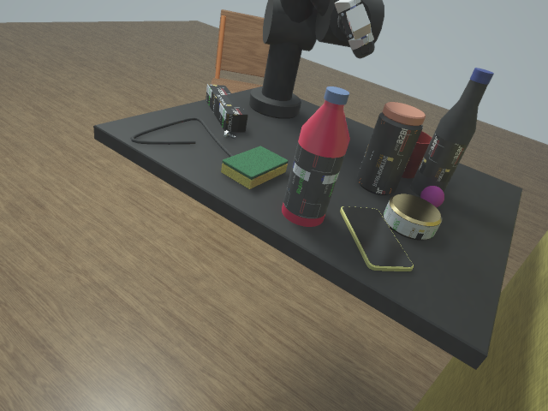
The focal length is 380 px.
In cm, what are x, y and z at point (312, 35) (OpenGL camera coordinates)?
(8.4, 36.8, -82.1)

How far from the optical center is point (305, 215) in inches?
21.62

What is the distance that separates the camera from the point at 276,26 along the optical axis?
0.796m

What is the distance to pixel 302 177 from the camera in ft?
1.712

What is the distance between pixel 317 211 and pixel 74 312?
3.830ft

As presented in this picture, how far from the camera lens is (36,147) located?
2180mm

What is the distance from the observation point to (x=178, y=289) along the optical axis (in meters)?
1.520

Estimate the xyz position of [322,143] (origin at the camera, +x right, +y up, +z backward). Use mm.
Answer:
(62, 80, -487)

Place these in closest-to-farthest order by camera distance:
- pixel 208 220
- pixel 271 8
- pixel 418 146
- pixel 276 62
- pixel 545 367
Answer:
1. pixel 545 367
2. pixel 418 146
3. pixel 271 8
4. pixel 276 62
5. pixel 208 220

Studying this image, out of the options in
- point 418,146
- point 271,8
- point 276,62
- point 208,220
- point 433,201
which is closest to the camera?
point 433,201

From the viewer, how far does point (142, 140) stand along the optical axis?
2.198ft

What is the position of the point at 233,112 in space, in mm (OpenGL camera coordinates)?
(-83, 189, -771)

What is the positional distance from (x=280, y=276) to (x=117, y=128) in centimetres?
113.5

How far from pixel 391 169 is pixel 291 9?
40.0 cm

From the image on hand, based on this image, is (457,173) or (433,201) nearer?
(433,201)

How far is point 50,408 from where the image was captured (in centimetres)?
107.6

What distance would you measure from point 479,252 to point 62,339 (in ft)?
4.168

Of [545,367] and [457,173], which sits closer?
[545,367]

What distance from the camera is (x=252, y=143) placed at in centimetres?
76.2

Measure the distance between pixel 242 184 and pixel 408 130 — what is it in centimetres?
28.2

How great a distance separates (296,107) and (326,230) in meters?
0.442

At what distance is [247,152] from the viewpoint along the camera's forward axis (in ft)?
2.189
